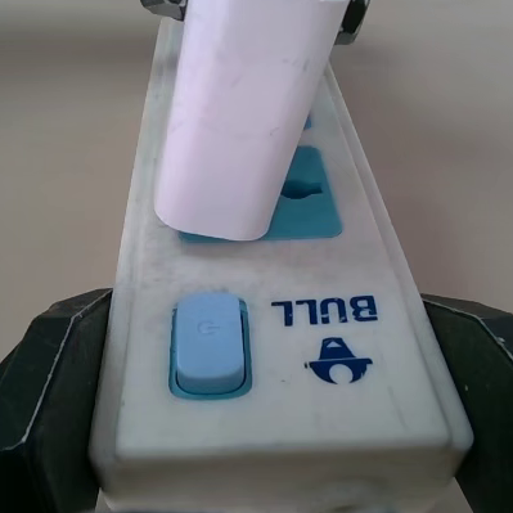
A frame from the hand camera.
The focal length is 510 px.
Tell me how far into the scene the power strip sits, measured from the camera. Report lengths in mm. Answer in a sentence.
The power strip has a depth from the camera of 88 mm.

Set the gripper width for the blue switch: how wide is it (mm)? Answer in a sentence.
The blue switch measures 12 mm across.

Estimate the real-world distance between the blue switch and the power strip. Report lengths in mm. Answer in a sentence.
Measured in 3D, the distance from the blue switch to the power strip is 13 mm.

